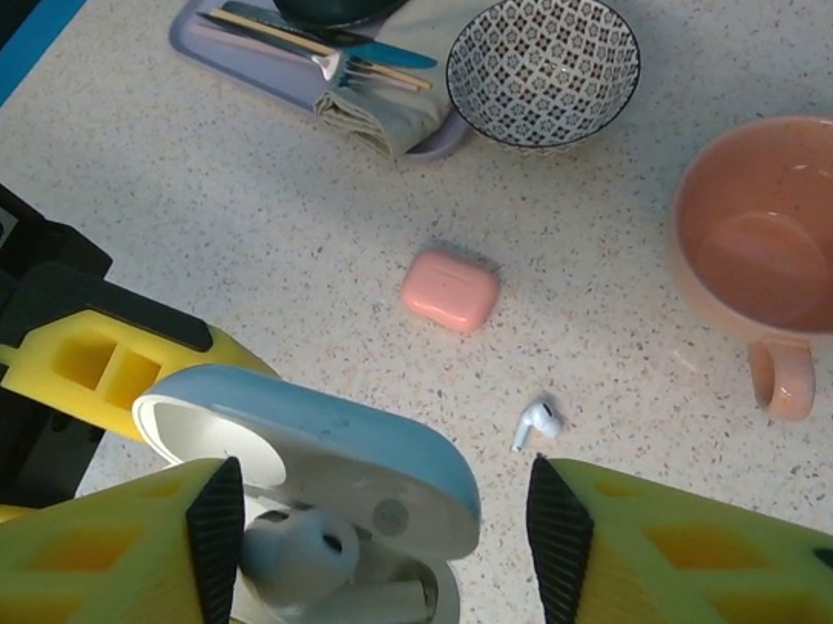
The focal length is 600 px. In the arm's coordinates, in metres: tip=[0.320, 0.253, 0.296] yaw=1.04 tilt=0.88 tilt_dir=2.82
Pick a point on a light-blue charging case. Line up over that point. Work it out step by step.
Light-blue charging case: at (330, 434)
Where the gripper would land: (385, 488)
Offset right in the image ~ -0.006 m
Offset up in the image ~ 0.008 m
Image right, in the arm's axes = (cos(yaw), sin(yaw)) = (cos(1.04), sin(1.04)) = (0.506, 0.862)
Image up, in the arm's axes = (-sin(yaw), cos(yaw)) = (-0.862, 0.506)
Move = offset right * image right + offset up * image up = -0.006 * (0.506, 0.862) + 0.008 * (-0.862, 0.506) = (-0.010, -0.001) m
New position = tip + move = (0.320, 0.253) + (-0.010, -0.001) = (0.310, 0.252) m
Length of the move = sqrt((-0.010)**2 + (-0.001)**2) = 0.010 m
Lined up to begin with (within 0.02 m)? 0.010 < 0.02, so yes
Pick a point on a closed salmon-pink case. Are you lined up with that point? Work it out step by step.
Closed salmon-pink case: at (450, 290)
Where the gripper would land: (385, 488)
Offset right in the image ~ -0.022 m, after correcting for the viewing angle (in raw pixels, the point is right of the landing spot)
Offset up in the image ~ 0.128 m
Image right, in the arm's axes = (cos(yaw), sin(yaw)) = (cos(1.04), sin(1.04)) = (0.506, 0.862)
Image up, in the arm's axes = (-sin(yaw), cos(yaw)) = (-0.862, 0.506)
Move = offset right * image right + offset up * image up = -0.022 * (0.506, 0.862) + 0.128 * (-0.862, 0.506) = (-0.121, 0.046) m
New position = tip + move = (0.320, 0.253) + (-0.121, 0.046) = (0.199, 0.299) m
Length of the move = sqrt((-0.121)**2 + 0.046**2) = 0.129 m
Lined up (within 0.02 m)? 0.129 >= 0.02, so no
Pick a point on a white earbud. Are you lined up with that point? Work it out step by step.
White earbud: at (295, 555)
Where the gripper would land: (385, 488)
Offset right in the image ~ -0.012 m
Offset up in the image ~ -0.009 m
Image right, in the arm's axes = (cos(yaw), sin(yaw)) = (cos(1.04), sin(1.04)) = (0.506, 0.862)
Image up, in the arm's axes = (-sin(yaw), cos(yaw)) = (-0.862, 0.506)
Move = offset right * image right + offset up * image up = -0.012 * (0.506, 0.862) + (-0.009) * (-0.862, 0.506) = (0.002, -0.015) m
New position = tip + move = (0.320, 0.253) + (0.002, -0.015) = (0.322, 0.238) m
Length of the move = sqrt(0.002**2 + (-0.015)**2) = 0.015 m
Lined up (within 0.02 m)? 0.015 < 0.02, so yes
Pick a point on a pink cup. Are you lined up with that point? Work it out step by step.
Pink cup: at (781, 236)
Where the gripper would land: (385, 488)
Offset right in the image ~ 0.174 m
Offset up in the image ~ 0.145 m
Image right, in the arm's axes = (cos(yaw), sin(yaw)) = (cos(1.04), sin(1.04)) = (0.506, 0.862)
Image up, in the arm's axes = (-sin(yaw), cos(yaw)) = (-0.862, 0.506)
Move = offset right * image right + offset up * image up = 0.174 * (0.506, 0.862) + 0.145 * (-0.862, 0.506) = (-0.037, 0.223) m
New position = tip + move = (0.320, 0.253) + (-0.037, 0.223) = (0.283, 0.476) m
Length of the move = sqrt((-0.037)**2 + 0.223**2) = 0.226 m
Lined up (within 0.02 m)? 0.226 >= 0.02, so no
